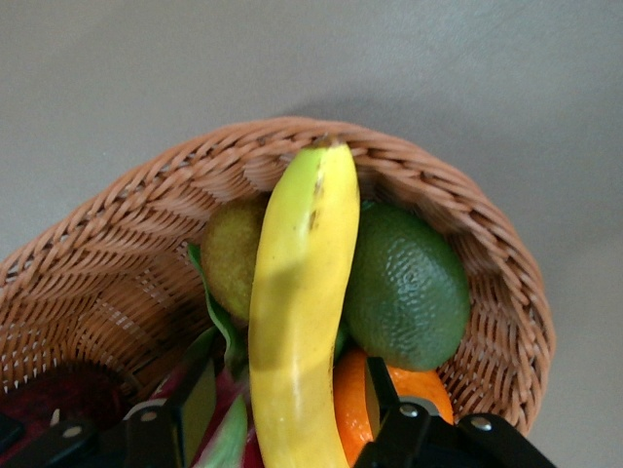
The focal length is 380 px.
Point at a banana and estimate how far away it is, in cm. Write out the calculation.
Pixel: (308, 238)
Endpoints: (251, 301), (342, 305)
Size in the image = sqrt((342 - 251)^2 + (305 - 301)^2) = 91 px
Actual size: about 3.8 cm
Distance = focal length * actual size / size in the image = 380 * 3.8 / 91 = 15.9 cm
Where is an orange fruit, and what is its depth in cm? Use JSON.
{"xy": [424, 384], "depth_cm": 19.8}
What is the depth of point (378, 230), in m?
0.177
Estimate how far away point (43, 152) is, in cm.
24.1
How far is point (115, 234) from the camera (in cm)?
19.5
